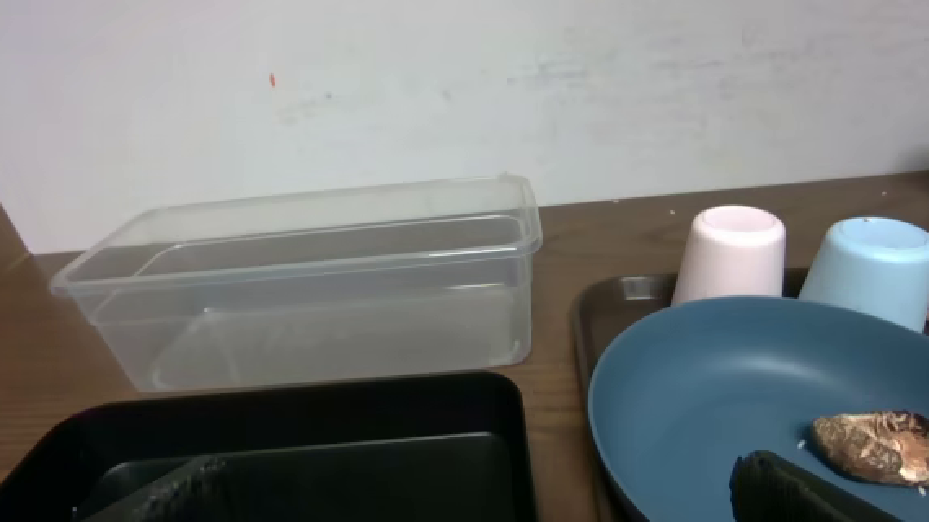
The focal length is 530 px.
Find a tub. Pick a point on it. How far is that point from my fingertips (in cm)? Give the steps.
Where the fingertips would meet: pixel (480, 483), depth ≈ 9.5 cm
Tub: pixel (312, 286), depth ≈ 33.0 cm
Forward = object depth - fingertip depth = 33.0 - 9.5 = 23.5 cm
Right of the fingertips ≈ -10.7 cm
Down from the fingertips ≈ -3.9 cm
Total distance = √(forward² + right² + down²) = √(23.5² + (-10.7)² + (-3.9)²) = 26.1 cm
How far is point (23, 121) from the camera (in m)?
0.536
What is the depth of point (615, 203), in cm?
60.2
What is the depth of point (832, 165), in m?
0.601
